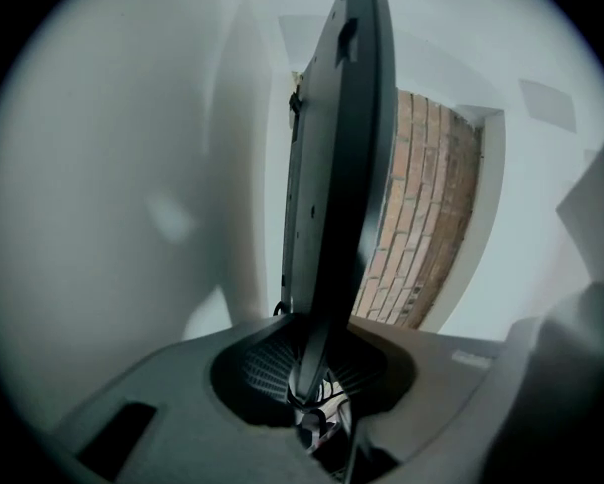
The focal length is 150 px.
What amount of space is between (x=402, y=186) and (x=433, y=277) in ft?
1.51

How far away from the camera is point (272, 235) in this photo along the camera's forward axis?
28.5cm

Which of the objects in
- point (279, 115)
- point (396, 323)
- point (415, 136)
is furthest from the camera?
point (396, 323)

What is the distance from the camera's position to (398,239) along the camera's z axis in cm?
50.3

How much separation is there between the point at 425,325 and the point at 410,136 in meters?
0.85

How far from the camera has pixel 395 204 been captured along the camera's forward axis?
0.46 m

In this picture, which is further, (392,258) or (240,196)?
(392,258)

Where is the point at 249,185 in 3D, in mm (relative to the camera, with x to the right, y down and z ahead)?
(-57, -61, 153)

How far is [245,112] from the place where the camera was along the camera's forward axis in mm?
112

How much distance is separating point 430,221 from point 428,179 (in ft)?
0.52

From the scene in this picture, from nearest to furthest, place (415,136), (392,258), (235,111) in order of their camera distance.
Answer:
(235,111)
(415,136)
(392,258)

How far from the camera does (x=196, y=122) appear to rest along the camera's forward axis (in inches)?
2.42

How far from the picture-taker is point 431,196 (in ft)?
1.43

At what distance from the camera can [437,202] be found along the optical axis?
1.443 feet

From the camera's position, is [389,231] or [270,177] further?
[389,231]

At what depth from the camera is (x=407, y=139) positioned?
37.6 centimetres

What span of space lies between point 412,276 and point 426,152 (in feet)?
1.62

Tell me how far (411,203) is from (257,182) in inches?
20.63

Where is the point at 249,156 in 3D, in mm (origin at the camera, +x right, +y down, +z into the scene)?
(-56, -90, 142)

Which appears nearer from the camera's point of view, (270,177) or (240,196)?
(240,196)

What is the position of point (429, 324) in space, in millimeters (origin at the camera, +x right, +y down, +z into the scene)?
(632, 408, 554)

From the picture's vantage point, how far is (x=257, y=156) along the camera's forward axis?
0.16 metres

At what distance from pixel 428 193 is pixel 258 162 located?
57.7 cm
